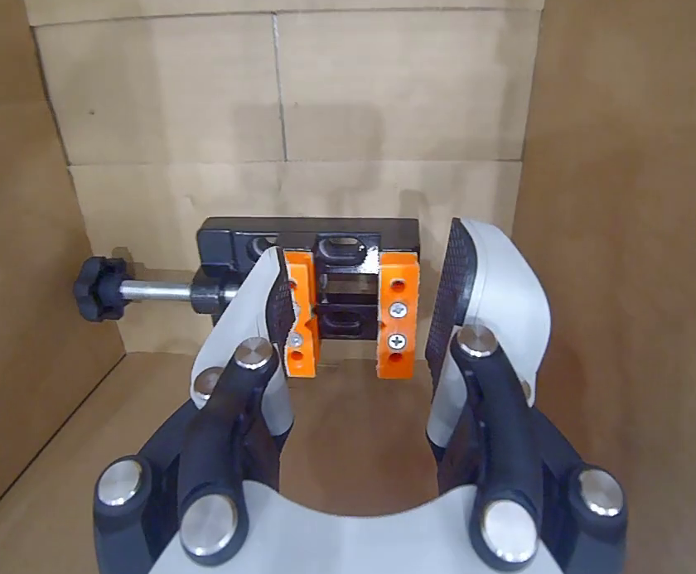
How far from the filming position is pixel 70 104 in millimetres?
178

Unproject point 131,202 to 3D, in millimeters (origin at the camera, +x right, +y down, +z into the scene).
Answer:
(-110, -40, 203)

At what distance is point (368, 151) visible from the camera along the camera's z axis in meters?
0.181

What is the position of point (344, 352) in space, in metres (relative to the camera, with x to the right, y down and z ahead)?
(-0.002, 0.039, 0.238)

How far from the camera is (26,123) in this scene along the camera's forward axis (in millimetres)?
168

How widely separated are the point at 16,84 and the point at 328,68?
13.3 cm

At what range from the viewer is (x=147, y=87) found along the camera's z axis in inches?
6.76

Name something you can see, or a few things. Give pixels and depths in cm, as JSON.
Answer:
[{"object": "screw handle", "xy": [100, 287], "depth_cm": 19.8}]

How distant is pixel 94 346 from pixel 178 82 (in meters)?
0.146

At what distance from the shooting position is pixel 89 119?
0.181m

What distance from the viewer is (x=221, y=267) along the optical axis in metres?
0.191

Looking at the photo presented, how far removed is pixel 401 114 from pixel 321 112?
1.41 inches

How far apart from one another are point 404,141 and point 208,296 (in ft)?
0.373

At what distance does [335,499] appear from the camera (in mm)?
182

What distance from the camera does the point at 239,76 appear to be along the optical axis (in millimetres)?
167

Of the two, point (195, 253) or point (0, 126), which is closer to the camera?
point (0, 126)

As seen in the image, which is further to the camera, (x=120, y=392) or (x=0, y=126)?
(x=120, y=392)

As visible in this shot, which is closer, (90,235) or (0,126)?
(0,126)
